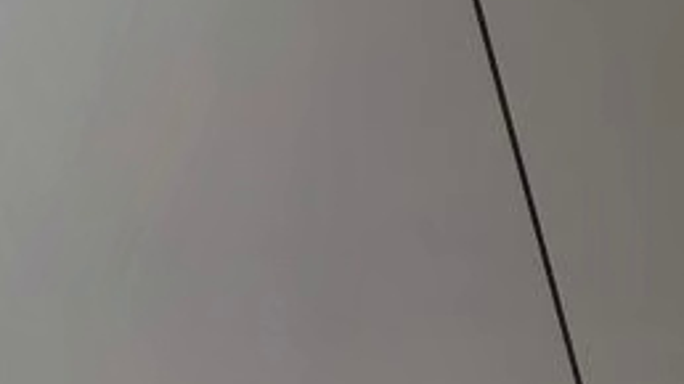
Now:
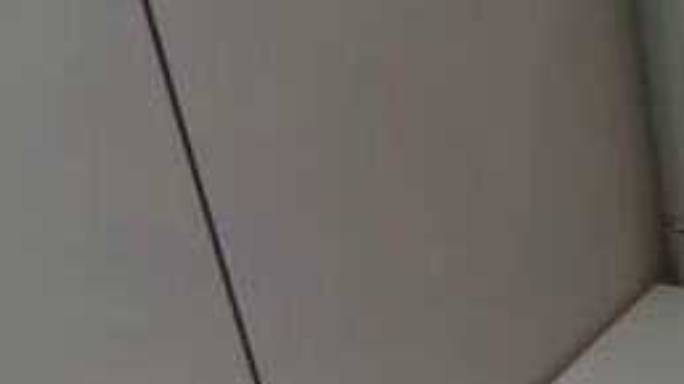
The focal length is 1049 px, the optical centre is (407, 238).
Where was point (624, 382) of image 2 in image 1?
out of view
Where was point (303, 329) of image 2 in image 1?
[616, 297]
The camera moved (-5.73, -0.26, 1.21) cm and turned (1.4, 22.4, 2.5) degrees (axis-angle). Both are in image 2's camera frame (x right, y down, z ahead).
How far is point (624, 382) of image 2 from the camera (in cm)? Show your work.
Same point in image 1: out of view, so can't triangulate
Estimated depth ≈ 76.0 cm
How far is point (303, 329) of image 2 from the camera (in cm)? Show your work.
Same point in image 1: (616, 297)
Lens distortion: small
With the camera's turn undone = (616, 297) rotated by (-1.4, -22.4, -2.5) degrees = (204, 323)
Disparity in x = 204 − 303 = -99 px
Pixels from centre = 204 − 407 = -203 px
Depth = (focal length × move right − pixels from centre × move ahead) / disparity = (1049 × (-5.73) − (-203) × 1.21) / (-99) = (-6010.77 − (-245.63)) / (-99) = -5765.14 / (-99) = 58.2 cm
